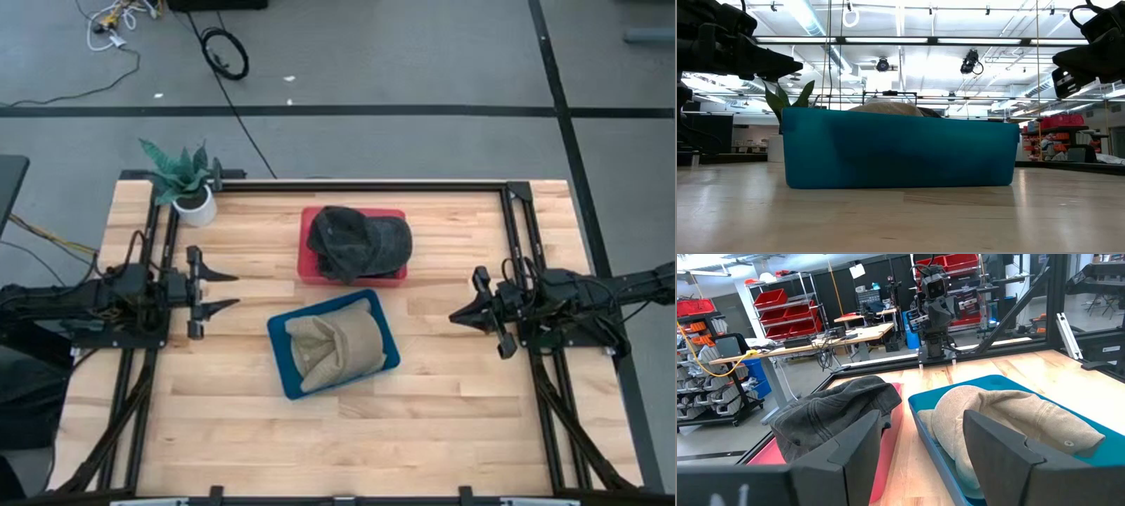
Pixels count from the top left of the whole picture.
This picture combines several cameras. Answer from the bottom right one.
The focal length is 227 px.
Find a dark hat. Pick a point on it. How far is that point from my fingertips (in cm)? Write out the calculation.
Where the fingertips would meet: pixel (924, 421), depth ≈ 11.0 cm
Dark hat: pixel (831, 412), depth ≈ 30.1 cm
Ahead = object depth - fingertip depth = 30.1 - 11.0 = 19.1 cm
Right of the fingertips ≈ -10.4 cm
Down from the fingertips ≈ 2.0 cm
Distance = √(ahead² + right² + down²) = √(19.1² + (-10.4)² + 2.0²) = 21.8 cm
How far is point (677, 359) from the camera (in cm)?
233.8
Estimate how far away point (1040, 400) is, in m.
0.29
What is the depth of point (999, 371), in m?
0.62
